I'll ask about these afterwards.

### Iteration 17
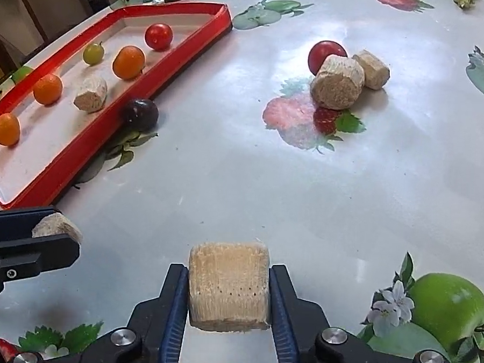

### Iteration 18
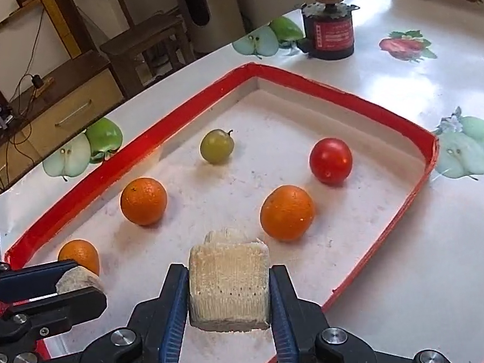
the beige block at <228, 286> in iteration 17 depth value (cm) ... 10.8
